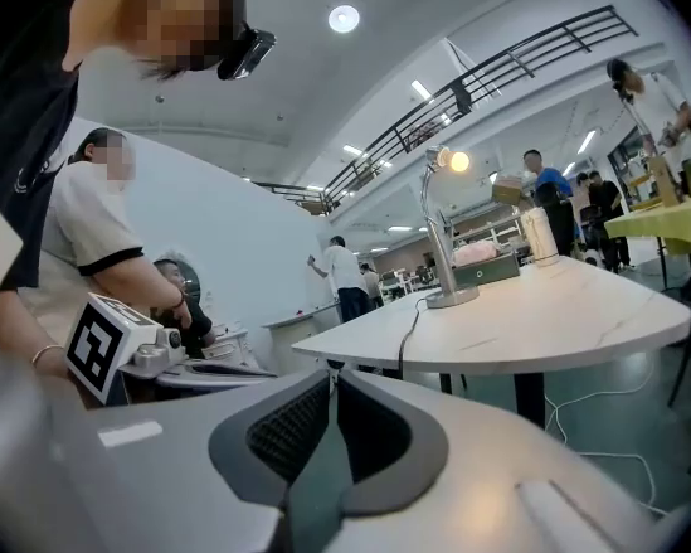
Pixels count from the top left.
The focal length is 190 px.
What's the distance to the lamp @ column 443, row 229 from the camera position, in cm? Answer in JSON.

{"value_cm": 278.8}

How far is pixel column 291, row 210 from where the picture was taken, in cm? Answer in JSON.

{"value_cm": 232.1}

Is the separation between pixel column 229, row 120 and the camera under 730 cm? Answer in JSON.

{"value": true}

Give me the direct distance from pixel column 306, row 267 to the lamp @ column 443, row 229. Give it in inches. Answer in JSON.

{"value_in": 86.1}

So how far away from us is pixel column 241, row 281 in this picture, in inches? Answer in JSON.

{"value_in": 68.0}

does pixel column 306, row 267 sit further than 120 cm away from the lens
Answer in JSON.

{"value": true}

